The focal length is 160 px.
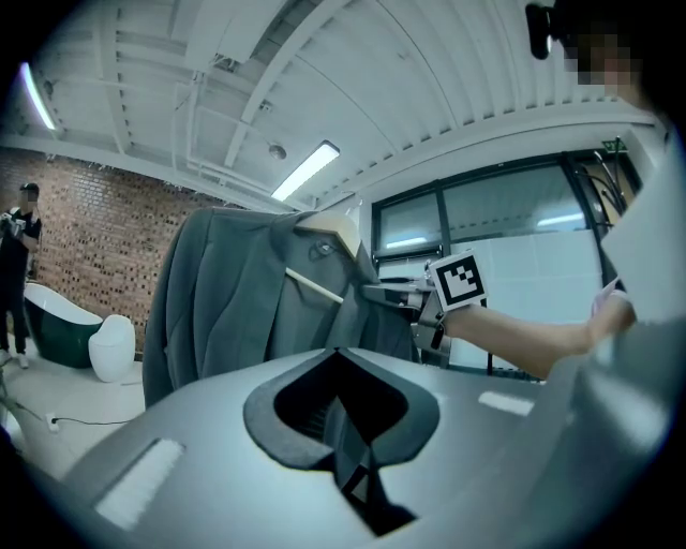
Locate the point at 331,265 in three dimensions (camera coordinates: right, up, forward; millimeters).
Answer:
(-11, 9, 272)

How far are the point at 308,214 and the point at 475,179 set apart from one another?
7.265ft

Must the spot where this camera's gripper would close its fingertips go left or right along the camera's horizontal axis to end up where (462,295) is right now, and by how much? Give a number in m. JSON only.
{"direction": "right", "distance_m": 0.144}

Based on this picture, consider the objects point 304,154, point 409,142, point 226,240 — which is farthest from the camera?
point 304,154

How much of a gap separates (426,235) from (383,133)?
125.3cm

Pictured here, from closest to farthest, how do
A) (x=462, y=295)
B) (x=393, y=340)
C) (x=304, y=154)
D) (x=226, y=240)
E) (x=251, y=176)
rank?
(x=462, y=295) < (x=226, y=240) < (x=393, y=340) < (x=304, y=154) < (x=251, y=176)

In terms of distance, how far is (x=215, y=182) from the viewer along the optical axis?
6.432ft

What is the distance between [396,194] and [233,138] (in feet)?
7.013

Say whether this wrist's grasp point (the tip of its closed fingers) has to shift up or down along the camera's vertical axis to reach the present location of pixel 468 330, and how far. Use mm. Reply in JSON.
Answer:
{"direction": "down", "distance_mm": 32}

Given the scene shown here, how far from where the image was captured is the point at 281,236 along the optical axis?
0.224 meters

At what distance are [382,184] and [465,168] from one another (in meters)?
1.034

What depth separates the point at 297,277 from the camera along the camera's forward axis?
8.90 inches

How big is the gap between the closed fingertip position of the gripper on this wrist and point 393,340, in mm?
173

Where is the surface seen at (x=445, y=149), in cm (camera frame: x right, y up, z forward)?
(110.8, 125.9, 126.8)

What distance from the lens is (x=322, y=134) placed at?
58.77 inches

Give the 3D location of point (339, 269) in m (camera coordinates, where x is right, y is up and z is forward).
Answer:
(0.002, 0.002, 0.277)

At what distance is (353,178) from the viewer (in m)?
2.180

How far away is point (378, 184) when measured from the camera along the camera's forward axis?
6.467 feet

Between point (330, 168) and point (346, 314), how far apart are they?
2.326m

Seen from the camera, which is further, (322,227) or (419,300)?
(322,227)

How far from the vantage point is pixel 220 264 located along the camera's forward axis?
18.8cm

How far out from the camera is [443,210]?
156.5 cm

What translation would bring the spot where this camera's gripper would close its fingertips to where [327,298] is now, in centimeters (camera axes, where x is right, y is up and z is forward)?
(-2.5, 1.0, 14.2)

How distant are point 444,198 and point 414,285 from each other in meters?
2.045

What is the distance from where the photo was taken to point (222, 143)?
1.469 metres

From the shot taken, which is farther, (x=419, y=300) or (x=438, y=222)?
(x=438, y=222)

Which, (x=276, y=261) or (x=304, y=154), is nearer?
(x=276, y=261)
